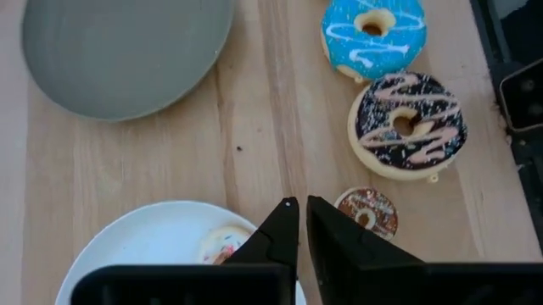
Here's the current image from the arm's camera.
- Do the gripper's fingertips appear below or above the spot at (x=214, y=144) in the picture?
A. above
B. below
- B
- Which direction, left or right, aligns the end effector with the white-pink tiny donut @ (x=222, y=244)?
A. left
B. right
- A
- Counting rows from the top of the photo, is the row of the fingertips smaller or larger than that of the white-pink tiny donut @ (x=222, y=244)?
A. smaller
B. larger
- A
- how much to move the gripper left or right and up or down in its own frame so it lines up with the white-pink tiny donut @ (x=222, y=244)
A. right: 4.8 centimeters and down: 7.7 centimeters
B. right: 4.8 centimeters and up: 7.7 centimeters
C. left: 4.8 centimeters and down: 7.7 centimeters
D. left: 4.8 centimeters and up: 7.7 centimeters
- C
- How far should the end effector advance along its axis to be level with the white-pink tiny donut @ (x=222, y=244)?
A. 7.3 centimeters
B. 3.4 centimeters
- A
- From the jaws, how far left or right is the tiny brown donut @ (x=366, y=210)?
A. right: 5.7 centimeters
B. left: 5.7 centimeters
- A
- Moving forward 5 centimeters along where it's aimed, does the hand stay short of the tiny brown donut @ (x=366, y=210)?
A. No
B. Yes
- B
